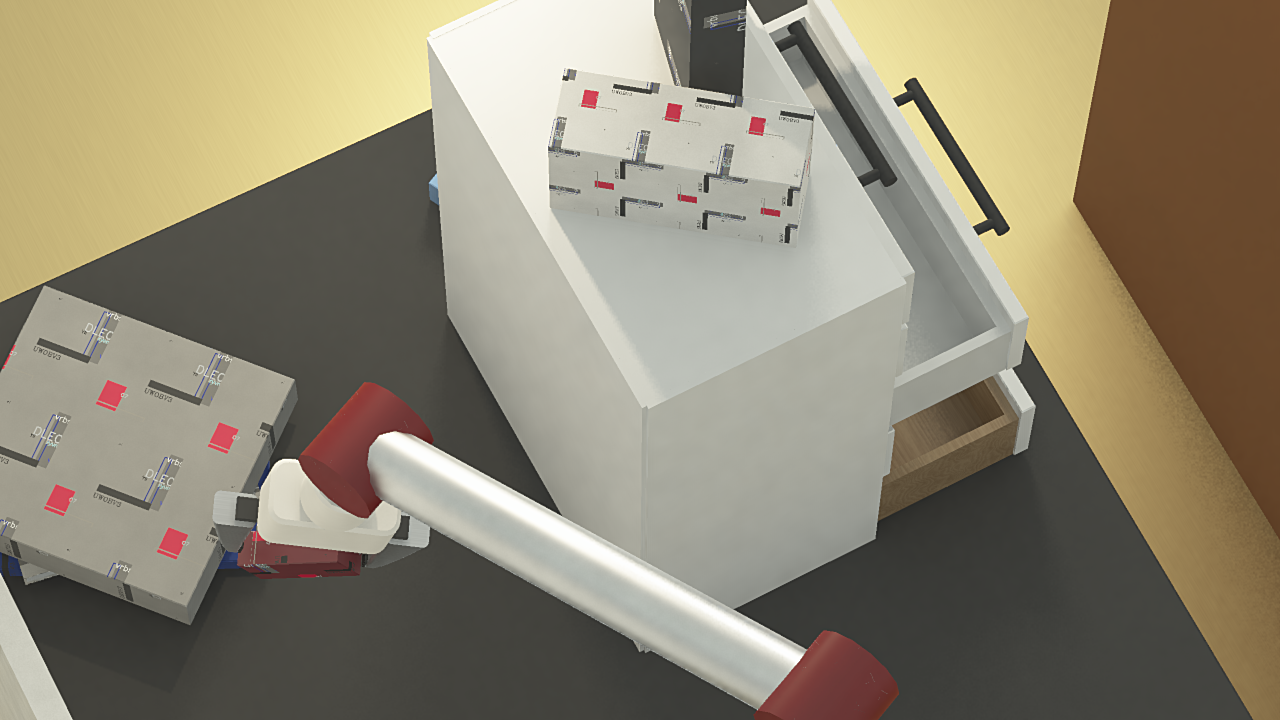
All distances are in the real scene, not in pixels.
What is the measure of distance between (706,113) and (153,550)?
2.101 feet

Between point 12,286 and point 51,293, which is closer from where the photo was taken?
point 51,293

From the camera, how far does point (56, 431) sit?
145.84 inches

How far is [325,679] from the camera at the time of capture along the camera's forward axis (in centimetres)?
369.3

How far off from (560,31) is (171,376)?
0.497m

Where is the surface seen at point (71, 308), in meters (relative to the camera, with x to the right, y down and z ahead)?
(-0.433, -0.039, 3.747)

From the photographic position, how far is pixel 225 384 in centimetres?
372.1

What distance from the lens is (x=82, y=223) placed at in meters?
4.733

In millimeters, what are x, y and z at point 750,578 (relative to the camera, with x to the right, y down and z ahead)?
(83, 163, 3677)

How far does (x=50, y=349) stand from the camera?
12.245 feet

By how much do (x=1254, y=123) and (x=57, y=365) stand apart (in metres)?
1.076

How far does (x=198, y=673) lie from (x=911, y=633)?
53.7 centimetres

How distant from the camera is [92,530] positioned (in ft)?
12.045

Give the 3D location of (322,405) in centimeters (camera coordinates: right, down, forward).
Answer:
(-24.4, 3.5, 378.5)

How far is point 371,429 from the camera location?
10.658 ft

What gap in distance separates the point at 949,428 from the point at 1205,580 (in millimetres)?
878

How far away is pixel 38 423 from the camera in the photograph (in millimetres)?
3707

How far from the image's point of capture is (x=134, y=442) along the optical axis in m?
3.701

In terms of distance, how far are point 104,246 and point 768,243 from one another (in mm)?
1510

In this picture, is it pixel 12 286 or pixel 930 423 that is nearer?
pixel 930 423
